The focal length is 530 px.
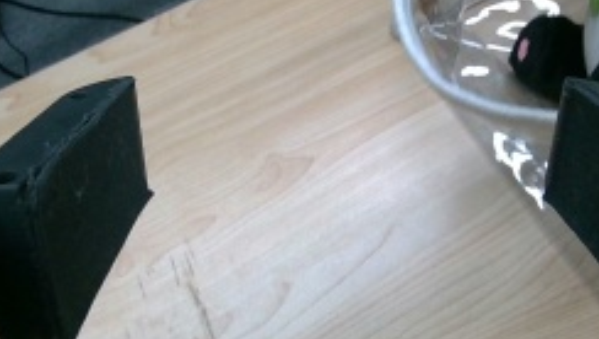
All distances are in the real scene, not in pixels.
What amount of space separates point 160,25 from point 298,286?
0.784 ft

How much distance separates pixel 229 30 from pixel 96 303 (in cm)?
20.8

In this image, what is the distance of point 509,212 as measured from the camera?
28.5 cm

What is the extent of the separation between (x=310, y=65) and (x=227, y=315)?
17.2cm

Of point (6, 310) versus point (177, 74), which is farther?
point (177, 74)

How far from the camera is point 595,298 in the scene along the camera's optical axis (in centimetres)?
25.6

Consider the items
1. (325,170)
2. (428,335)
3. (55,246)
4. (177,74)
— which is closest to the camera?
(55,246)

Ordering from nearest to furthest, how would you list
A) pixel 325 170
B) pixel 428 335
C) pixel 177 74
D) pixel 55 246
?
pixel 55 246
pixel 428 335
pixel 325 170
pixel 177 74

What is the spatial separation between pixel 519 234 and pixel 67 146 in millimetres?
253

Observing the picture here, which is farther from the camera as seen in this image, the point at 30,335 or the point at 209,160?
the point at 209,160

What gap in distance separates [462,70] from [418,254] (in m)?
0.127

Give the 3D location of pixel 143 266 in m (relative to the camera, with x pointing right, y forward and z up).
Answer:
(-0.089, 0.313, -0.055)

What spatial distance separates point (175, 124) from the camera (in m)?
0.361

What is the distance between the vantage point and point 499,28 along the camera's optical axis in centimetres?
34.3

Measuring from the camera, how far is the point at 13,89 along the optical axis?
1.338 ft

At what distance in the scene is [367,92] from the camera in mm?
343

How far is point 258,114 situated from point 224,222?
7.7 centimetres

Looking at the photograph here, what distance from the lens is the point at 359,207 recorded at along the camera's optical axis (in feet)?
0.998

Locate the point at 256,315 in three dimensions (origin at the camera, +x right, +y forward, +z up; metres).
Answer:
(-0.022, 0.286, -0.076)

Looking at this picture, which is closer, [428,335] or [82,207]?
[82,207]

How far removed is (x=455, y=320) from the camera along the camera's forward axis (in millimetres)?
264

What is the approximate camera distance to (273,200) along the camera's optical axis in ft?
1.041

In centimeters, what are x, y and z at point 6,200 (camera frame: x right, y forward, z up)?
(-3.6, 6.7, -0.4)
